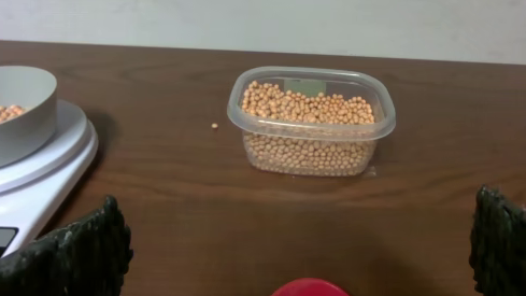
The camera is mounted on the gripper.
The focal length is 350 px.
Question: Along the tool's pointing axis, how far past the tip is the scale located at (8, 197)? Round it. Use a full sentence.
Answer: Looking down the gripper's axis, the fingertips are behind the scale by 15 cm.

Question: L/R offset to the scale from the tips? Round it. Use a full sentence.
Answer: I need to move sideways to line up with the scale, and the move is 23 cm left.

